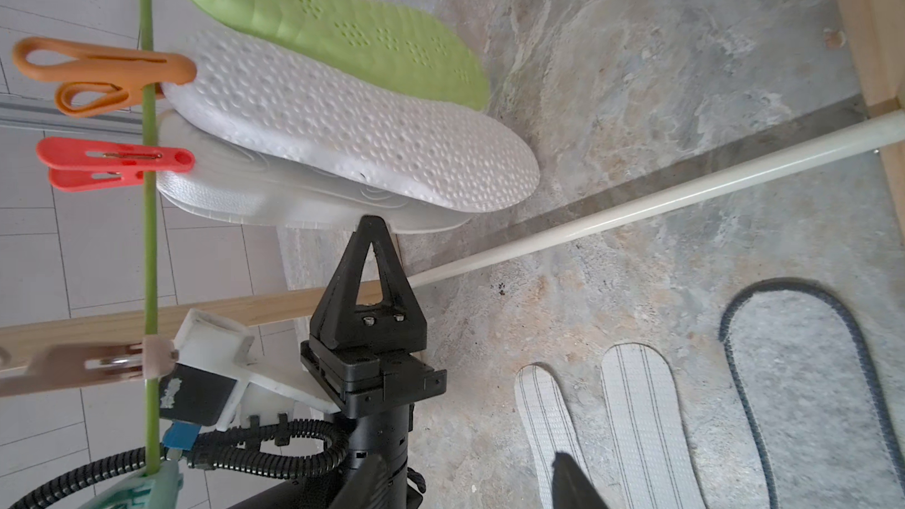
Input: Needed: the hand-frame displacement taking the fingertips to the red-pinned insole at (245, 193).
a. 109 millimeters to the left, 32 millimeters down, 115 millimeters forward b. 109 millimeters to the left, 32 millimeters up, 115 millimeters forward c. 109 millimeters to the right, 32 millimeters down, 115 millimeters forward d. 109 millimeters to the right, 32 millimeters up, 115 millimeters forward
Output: b
